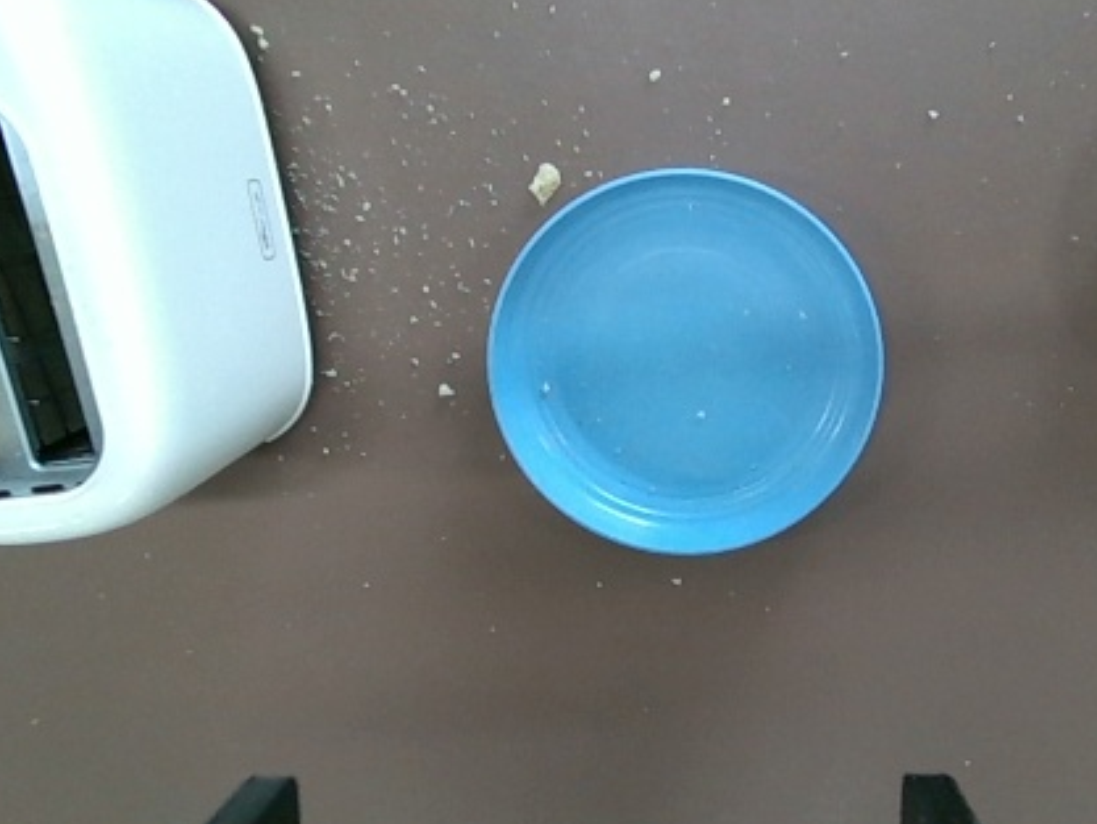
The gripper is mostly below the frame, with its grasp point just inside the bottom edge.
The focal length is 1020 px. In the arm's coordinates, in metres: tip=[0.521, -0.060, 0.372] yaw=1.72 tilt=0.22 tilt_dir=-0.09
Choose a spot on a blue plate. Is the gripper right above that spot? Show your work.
Blue plate: pixel (687, 335)
Going straight down, the gripper lands at: (685, 315)
Gap right in the image ≈ 0.000 m
Gap up in the image ≈ -0.010 m
Image right, in the arm's axes = (cos(yaw), sin(yaw)) = (cos(1.72), sin(1.72)) = (-0.149, 0.989)
Image up, in the arm's axes = (-sin(yaw), cos(yaw)) = (-0.989, -0.149)
Move = gap right × image right + gap up × image up = 0.000 × (-0.149, 0.989) + (-0.010) × (-0.989, -0.149) = (0.010, 0.001) m
New position = tip + move = (0.521, -0.060) + (0.010, 0.001) = (0.531, -0.059) m
Distance to move = √(0.010² + 0.001²) = 0.010 m
Lined up (within 0.02 m)? 0.010 < 0.02, so yes
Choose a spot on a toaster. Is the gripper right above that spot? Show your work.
Toaster: pixel (61, 109)
Going straight down, the gripper lands at: (685, 315)
Gap right in the image ≈ -0.213 m
Gap up in the image ≈ 0.109 m
Image right, in the arm's axes = (cos(yaw), sin(yaw)) = (cos(1.72), sin(1.72)) = (-0.149, 0.989)
Image up, in the arm's axes = (-sin(yaw), cos(yaw)) = (-0.989, -0.149)
Move = gap right × image right + gap up × image up = -0.213 × (-0.149, 0.989) + 0.109 × (-0.989, -0.149) = (-0.076, -0.227) m
New position = tip + move = (0.521, -0.060) + (-0.076, -0.227) = (0.445, -0.287) m
Distance to move = √((-0.076)² + (-0.227)²) = 0.239 m
Lined up (within 0.02 m)? 0.239 ≥ 0.02, so no
